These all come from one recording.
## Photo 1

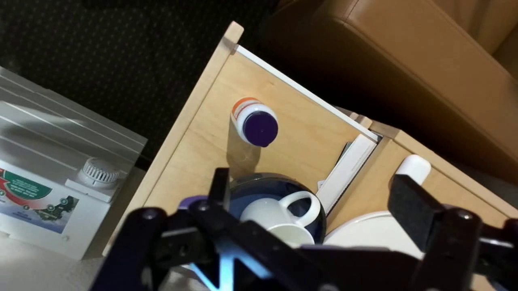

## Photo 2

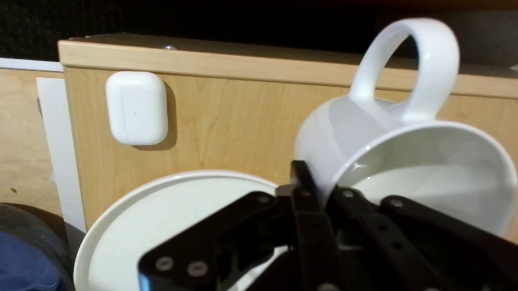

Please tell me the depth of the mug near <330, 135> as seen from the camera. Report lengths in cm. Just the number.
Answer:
15.6
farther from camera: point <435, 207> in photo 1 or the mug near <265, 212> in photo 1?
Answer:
mug near <265, 212> in photo 1
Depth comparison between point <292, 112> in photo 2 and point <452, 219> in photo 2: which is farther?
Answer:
point <292, 112> in photo 2
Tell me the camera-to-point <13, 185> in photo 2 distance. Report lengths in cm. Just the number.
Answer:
29.9
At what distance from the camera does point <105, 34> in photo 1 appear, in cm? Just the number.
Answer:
101.4
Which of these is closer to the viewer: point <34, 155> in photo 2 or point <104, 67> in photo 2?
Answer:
point <104, 67> in photo 2
